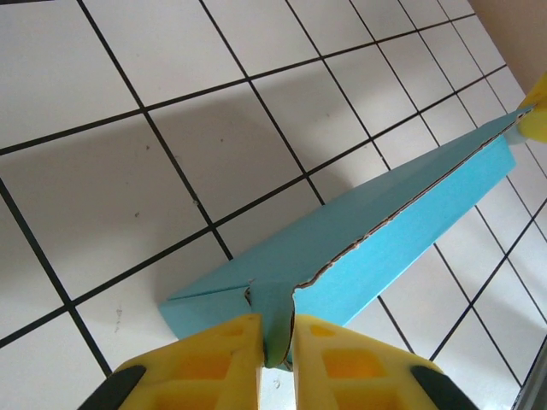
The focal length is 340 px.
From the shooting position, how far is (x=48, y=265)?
0.194 m

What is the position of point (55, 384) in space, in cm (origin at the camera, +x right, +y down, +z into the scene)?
(-11.7, 9.6, 18.0)

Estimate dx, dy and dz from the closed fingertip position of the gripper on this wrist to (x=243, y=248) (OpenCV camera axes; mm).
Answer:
(-23, -3, 159)

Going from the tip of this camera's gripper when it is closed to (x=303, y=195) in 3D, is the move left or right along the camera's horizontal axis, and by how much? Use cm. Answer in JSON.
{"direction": "right", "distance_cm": 2.6}

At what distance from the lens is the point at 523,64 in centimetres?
56.2

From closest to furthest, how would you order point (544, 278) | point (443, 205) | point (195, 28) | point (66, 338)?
point (443, 205) → point (66, 338) → point (195, 28) → point (544, 278)

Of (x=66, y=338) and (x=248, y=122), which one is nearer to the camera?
(x=66, y=338)

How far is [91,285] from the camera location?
0.201 m

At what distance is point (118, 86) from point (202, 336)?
22.6 cm

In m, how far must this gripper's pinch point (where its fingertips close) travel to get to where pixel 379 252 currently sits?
0.056

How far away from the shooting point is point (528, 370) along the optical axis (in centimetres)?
35.7

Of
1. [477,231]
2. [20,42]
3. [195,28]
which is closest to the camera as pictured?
[20,42]

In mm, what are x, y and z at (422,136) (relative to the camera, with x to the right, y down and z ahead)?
(176, -83, 393)

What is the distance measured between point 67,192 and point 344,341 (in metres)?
0.202

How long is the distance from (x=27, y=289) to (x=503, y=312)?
436 millimetres

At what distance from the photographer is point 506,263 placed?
15.56 inches

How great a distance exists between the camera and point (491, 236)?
1.306ft

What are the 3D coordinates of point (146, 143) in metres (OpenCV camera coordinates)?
(-0.090, -0.045, 0.242)

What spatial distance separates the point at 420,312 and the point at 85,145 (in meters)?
0.309

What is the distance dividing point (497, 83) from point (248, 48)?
43.1 centimetres

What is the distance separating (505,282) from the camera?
0.385 meters

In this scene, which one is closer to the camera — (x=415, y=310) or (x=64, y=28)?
(x=64, y=28)

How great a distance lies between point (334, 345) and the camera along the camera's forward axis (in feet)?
0.237

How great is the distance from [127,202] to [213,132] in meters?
0.087

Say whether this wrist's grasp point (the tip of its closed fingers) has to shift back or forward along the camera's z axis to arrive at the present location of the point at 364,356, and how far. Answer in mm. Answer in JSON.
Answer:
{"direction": "back", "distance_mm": 23}

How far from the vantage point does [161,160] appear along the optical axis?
0.243 m

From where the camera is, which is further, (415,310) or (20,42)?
(415,310)
